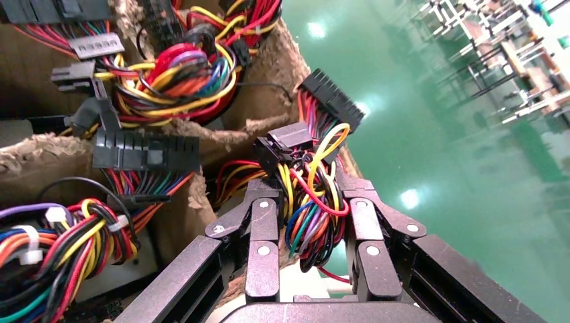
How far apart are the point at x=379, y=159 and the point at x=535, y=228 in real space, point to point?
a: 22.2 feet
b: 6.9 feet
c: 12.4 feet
b
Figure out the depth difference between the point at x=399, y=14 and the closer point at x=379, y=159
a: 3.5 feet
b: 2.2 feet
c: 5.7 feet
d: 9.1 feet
a
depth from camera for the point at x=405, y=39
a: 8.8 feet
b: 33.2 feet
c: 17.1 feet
a
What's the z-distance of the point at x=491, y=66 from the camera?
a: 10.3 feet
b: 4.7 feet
a
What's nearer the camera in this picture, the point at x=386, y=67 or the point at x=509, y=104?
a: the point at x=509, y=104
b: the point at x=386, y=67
b
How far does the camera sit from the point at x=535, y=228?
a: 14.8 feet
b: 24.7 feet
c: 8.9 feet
c
